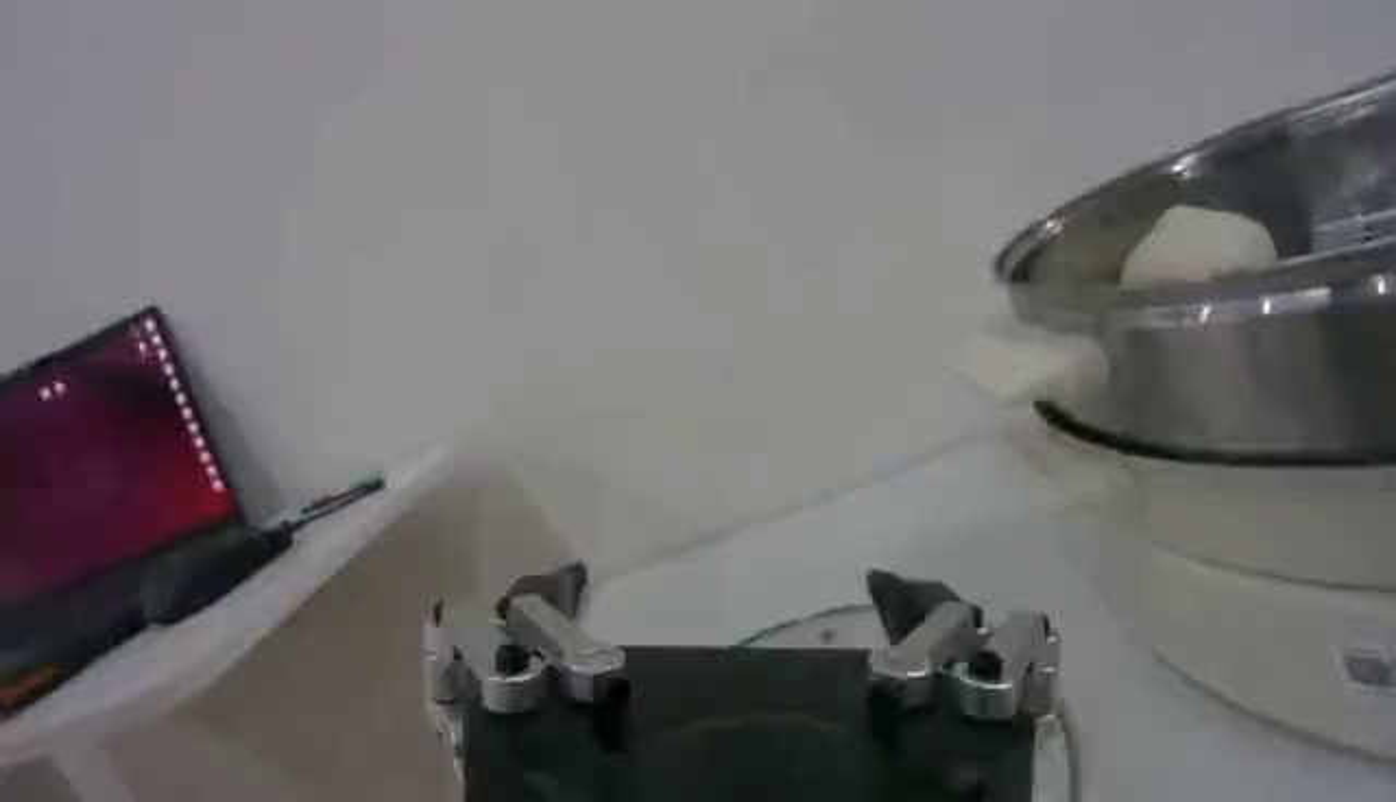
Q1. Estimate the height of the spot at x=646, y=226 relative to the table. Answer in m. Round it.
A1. Approximately 0.32 metres.

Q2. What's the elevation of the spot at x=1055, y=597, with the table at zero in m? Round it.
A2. Approximately 0.00 metres.

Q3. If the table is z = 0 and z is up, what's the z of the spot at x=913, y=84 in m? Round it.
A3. Approximately 0.33 metres.

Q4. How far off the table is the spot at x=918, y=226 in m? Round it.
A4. Approximately 0.21 metres.

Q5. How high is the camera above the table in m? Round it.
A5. Approximately 0.33 metres.

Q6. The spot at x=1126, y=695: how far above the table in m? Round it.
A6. Approximately 0.00 metres.

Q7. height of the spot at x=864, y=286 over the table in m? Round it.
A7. Approximately 0.18 metres.

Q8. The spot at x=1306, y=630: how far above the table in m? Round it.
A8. Approximately 0.07 metres.

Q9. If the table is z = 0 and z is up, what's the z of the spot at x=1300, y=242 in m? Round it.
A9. Approximately 0.15 metres.

